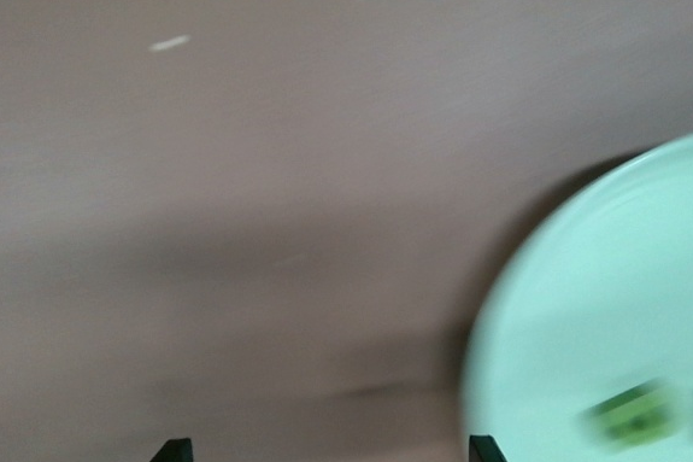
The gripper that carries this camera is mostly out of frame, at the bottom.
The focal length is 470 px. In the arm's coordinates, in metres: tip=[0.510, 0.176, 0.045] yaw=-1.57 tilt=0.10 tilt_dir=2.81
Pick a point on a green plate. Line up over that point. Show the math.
Green plate: at (604, 380)
Going straight down, the gripper lands at: (340, 383)
Gap right in the picture ≈ 0.116 m
Gap up in the picture ≈ 0.004 m
Picture right, in the arm's axes = (cos(yaw), sin(yaw)) = (cos(-1.57), sin(-1.57)) = (0.001, -1.000)
Picture up, in the arm's axes = (-sin(yaw), cos(yaw)) = (1.000, 0.001)
Move = gap right * picture right + gap up * picture up = 0.116 * (0.001, -1.000) + 0.004 * (1.000, 0.001) = (0.004, -0.116) m
New position = tip + move = (0.510, 0.176) + (0.004, -0.116) = (0.514, 0.060) m
Length of the move = sqrt(0.004^2 + (-0.116)^2) = 0.116 m
Lined up already (within 0.02 m)? 0.116 >= 0.02, so no
